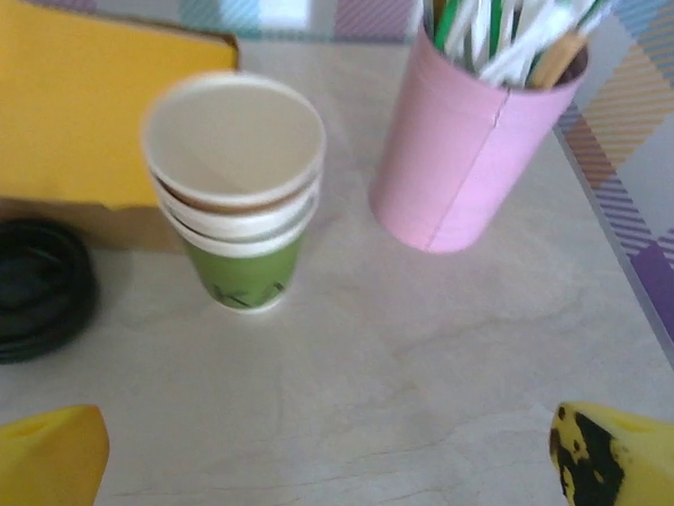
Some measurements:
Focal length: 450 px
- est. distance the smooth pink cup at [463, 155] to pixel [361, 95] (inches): 8.7
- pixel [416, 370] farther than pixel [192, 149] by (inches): 2.3
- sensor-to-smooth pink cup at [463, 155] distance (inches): 11.0
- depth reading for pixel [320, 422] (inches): 11.2
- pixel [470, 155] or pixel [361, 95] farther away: pixel [361, 95]
